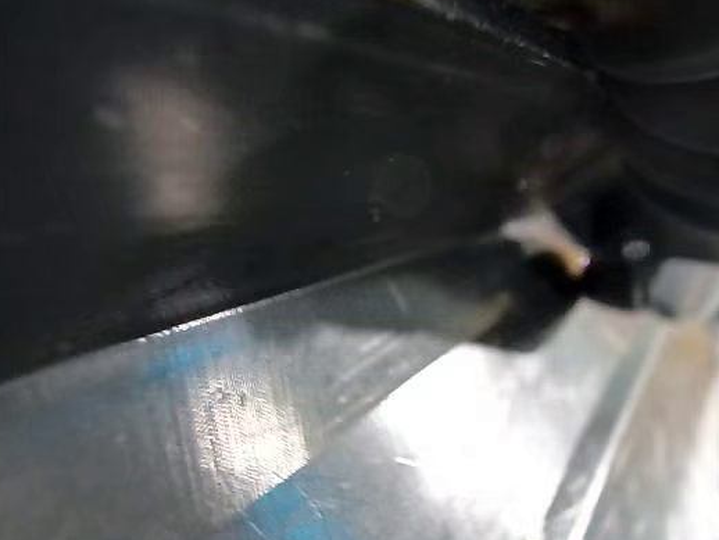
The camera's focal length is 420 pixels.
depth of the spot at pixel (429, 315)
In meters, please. The camera sees the spot at pixel (429, 315) at a depth of 0.117 m.
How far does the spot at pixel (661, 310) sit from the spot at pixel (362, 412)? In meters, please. The spot at pixel (362, 412) and the spot at pixel (661, 310) sit about 0.093 m from each other.
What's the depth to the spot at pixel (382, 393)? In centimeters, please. In this image, the depth of the spot at pixel (382, 393) is roughly 9.6 cm.
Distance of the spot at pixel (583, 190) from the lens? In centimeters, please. Measured from the camera, the spot at pixel (583, 190) is 11.3 cm away.
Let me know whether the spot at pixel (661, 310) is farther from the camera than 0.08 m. yes
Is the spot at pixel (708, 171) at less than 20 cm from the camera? yes
